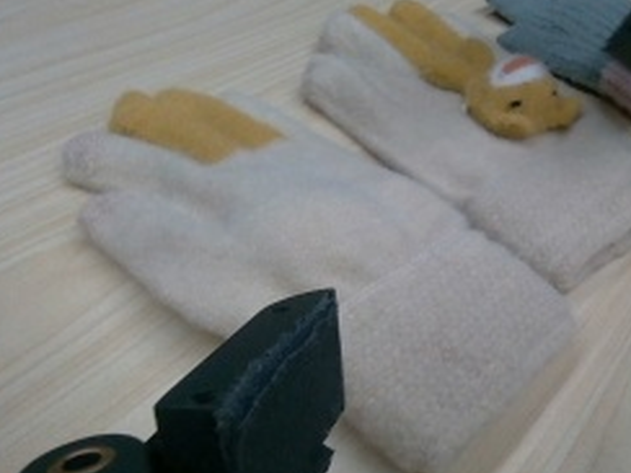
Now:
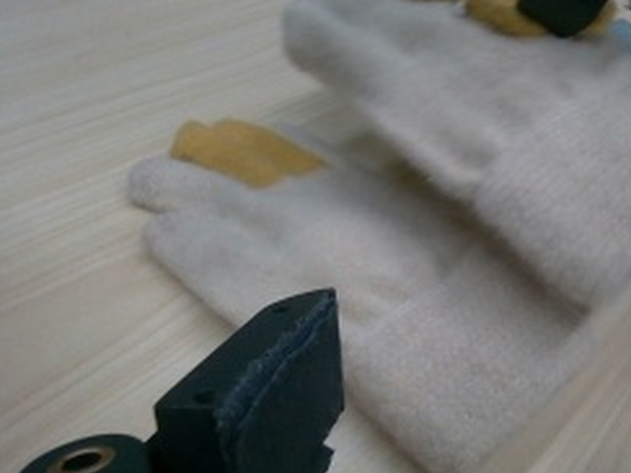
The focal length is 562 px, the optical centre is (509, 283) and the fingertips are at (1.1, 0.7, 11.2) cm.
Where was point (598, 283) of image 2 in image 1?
[561, 266]
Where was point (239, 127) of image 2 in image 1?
[185, 97]
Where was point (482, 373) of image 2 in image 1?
[454, 359]
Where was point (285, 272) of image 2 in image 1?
[237, 255]
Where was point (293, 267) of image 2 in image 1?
[245, 250]
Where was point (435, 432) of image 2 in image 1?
[405, 426]
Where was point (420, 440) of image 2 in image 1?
[388, 434]
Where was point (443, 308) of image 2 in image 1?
[411, 290]
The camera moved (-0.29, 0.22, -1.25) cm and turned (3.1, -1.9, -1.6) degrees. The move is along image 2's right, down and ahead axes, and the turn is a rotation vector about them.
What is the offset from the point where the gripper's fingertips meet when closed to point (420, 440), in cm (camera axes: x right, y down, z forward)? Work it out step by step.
Match in image 1: (388, 434)
Lens distortion: small
Without the rotation = (388, 434) rotated by (-3.1, 1.9, 1.6) degrees = (401, 463)
Parallax in y = 463 - 440 = 23 px
Pixels from centre = 463 - 283 = 180 px
Depth = (focal length * move down - pixels from centre * move ahead) / parallax = (562 * 0.22 - 180 * (-1.25)) / 23 = (123.64 - (-225)) / 23 = 348.64 / 23 = 15.2 cm
Right of the camera = (x - centre x) * depth / focal length = (420 - 509) * 15.2 / 562 = -2.4 cm
Down from the camera = (y - centre y) * depth / focal length = (440 - 283) * 15.2 / 562 = 4.2 cm
Offset = (right, down, depth) - fingertips = (-2.4, 4.2, 15.2) - (1.1, 0.7, 11.2) = (-3.5, 3.5, 4.0) cm
If I closed now, would that point be between the fingertips? no
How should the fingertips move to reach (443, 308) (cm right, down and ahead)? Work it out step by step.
Match in image 1: (411, 290)
Lens distortion: small
Without the rotation = (411, 290) rotated by (-3.1, 1.9, 1.6) degrees = (429, 318)
Parallax in x = 429 - 443 = -14 px
Pixels from centre = 429 - 509 = -80 px
Depth = (focal length * move right - pixels from centre * move ahead) / parallax = (562 * (-0.29) - (-80) * (-1.25)) / (-14) = (-162.98 - 100) / (-14) = -262.98 / (-14) = 18.8 cm
Right of the camera = (x - centre x) * depth / focal length = (443 - 509) * 18.8 / 562 = -2.2 cm
Down from the camera = (y - centre y) * depth / focal length = (308 - 283) * 18.8 / 562 = 0.8 cm
Offset = (right, down, depth) - fingertips = (-2.2, 0.8, 18.8) - (1.1, 0.7, 11.2) = (-3.3, 0.1, 7.6) cm
If I closed now, would that point be between the fingertips? no
